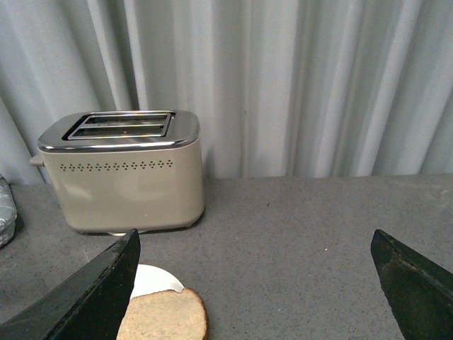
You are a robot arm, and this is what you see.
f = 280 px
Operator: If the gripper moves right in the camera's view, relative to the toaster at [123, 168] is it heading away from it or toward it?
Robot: Away from it.
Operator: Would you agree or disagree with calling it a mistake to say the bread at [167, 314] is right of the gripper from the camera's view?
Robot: Agree.
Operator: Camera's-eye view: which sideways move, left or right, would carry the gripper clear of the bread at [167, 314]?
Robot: Right.
